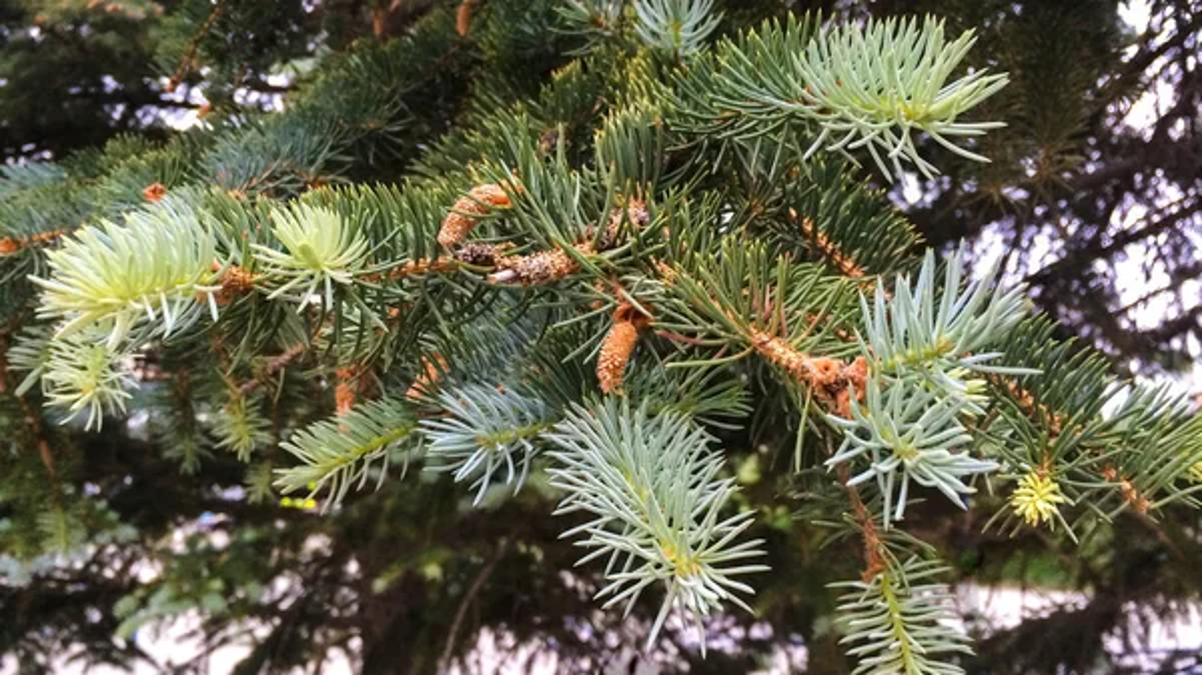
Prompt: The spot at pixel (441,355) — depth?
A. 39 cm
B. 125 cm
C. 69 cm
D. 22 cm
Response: A. 39 cm

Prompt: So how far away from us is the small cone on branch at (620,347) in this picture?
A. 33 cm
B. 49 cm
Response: A. 33 cm

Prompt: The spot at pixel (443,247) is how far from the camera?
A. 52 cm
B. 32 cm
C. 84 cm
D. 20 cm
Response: B. 32 cm

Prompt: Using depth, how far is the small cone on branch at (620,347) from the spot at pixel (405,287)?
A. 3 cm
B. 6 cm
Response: B. 6 cm

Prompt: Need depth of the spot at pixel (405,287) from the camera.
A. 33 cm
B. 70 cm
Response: A. 33 cm

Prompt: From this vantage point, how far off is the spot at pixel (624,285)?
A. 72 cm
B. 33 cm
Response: B. 33 cm

